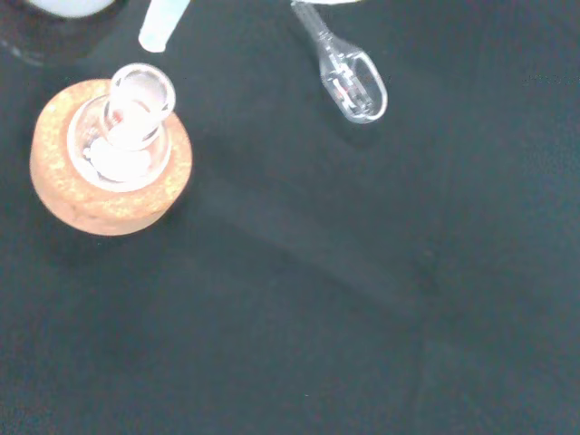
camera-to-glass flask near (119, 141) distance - 270 millimetres
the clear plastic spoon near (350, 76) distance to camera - 415 millimetres
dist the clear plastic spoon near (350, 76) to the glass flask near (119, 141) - 205 millimetres
